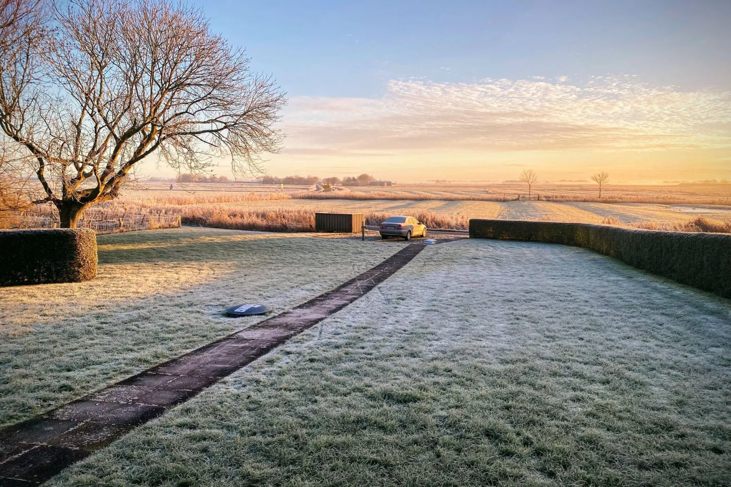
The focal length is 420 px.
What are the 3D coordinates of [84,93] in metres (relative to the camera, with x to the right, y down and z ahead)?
(-9.55, -5.11, 14.27)

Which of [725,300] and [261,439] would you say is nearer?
[261,439]

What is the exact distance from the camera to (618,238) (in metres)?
15.8

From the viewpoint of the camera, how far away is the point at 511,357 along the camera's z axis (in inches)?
233

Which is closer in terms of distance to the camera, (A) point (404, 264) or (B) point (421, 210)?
(A) point (404, 264)

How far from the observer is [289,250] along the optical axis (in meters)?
17.9

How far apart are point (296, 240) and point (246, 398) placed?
664 inches

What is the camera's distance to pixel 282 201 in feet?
192

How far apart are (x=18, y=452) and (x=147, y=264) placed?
11.3 metres

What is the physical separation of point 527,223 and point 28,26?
23062mm

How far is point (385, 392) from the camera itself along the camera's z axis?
189 inches

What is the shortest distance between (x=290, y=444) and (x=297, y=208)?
4124 centimetres

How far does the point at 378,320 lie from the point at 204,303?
396 cm

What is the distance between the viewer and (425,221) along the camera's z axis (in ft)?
108

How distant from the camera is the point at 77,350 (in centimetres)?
630

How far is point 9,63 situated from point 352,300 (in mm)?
12705

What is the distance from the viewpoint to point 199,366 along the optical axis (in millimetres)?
5695

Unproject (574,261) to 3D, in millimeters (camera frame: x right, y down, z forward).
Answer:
(7870, 677, 15805)

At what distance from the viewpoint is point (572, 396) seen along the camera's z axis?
472 centimetres

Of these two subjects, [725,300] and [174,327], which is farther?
[725,300]

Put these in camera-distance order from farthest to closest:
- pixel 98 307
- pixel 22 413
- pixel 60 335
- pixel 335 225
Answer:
pixel 335 225 → pixel 98 307 → pixel 60 335 → pixel 22 413

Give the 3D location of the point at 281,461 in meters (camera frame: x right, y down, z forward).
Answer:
(-0.69, 1.81, 3.48)

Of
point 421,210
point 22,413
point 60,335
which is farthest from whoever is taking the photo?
point 421,210
